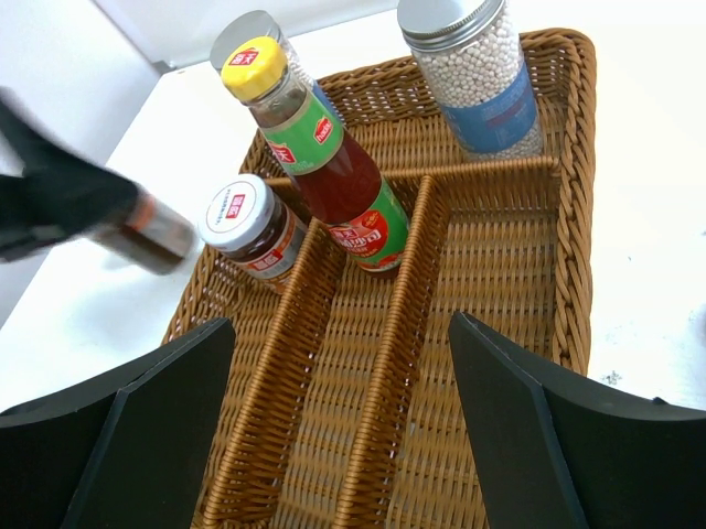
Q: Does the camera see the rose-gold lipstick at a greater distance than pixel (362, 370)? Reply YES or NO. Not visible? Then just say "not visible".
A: not visible
Q: Looking at this photo, what's the depth of pixel (190, 240) (centimetres)? Don't use digits.
A: Forty-four centimetres
Q: What's the z-distance of the red sauce bottle from the camera (centimetres)? Don't use digits. Not visible? Then just say "not visible".
A: Twenty-four centimetres
